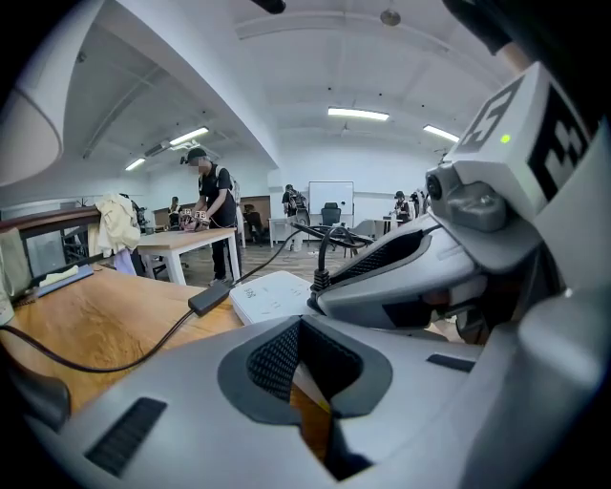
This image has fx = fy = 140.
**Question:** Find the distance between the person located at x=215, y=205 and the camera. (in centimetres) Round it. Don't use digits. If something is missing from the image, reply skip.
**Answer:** One hundred thirty-two centimetres.

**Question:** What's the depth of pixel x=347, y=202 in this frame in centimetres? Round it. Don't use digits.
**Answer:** Three hundred seventy-two centimetres.

